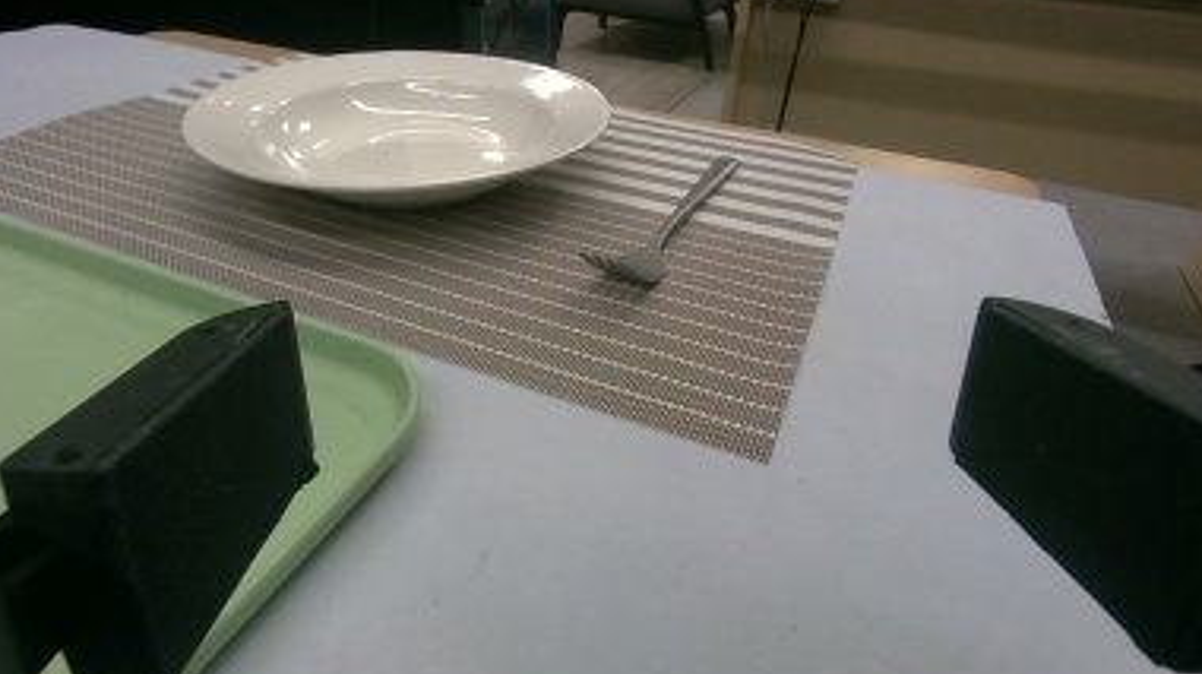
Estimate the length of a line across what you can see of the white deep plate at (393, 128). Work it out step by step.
Real span ≈ 19.9 cm
Opposite edges: (185, 128), (602, 128)
Span in pixels = 602 − 185 = 417 px
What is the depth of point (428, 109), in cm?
42.1
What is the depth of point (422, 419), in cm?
22.2
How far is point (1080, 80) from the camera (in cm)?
128.6
